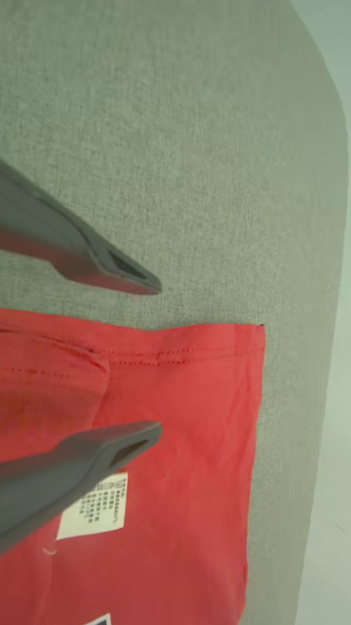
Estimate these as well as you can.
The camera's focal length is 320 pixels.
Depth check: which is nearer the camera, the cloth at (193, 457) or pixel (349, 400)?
cloth at (193, 457)
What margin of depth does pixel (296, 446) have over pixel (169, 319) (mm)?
119
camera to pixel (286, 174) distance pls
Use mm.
261
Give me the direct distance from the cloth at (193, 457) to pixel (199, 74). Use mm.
220
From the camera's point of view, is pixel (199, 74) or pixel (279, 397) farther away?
pixel (279, 397)
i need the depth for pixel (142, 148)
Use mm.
160
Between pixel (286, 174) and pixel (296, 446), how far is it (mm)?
235
